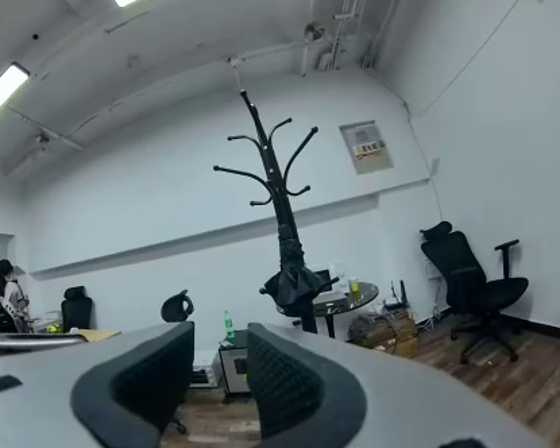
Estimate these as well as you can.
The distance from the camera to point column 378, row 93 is 2.18 m.
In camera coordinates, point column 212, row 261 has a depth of 1.93 m.
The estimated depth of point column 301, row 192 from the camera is 0.77 m.
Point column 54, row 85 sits 1.06 m from the camera.
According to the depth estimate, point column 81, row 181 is 1.81 m from the camera.
